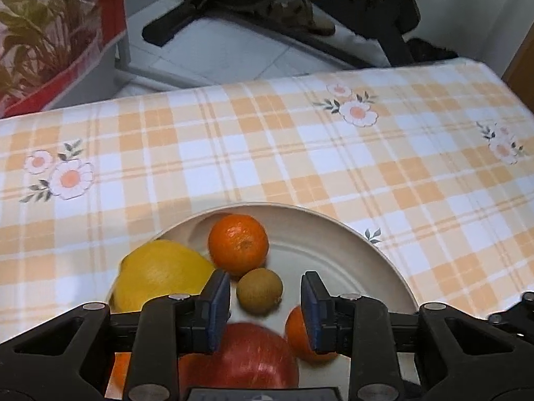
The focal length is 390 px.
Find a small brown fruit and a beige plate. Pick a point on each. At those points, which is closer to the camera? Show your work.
Small brown fruit: pixel (259, 291), depth ≈ 22.5 cm
Beige plate: pixel (376, 267), depth ≈ 24.9 cm
Comparison: 22.5 < 24.9
Answer: small brown fruit
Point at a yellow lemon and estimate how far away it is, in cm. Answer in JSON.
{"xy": [157, 278], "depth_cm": 19.0}
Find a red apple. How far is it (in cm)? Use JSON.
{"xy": [251, 361], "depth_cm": 16.3}
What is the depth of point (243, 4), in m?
1.214
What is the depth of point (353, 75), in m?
0.420
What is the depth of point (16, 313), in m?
0.214
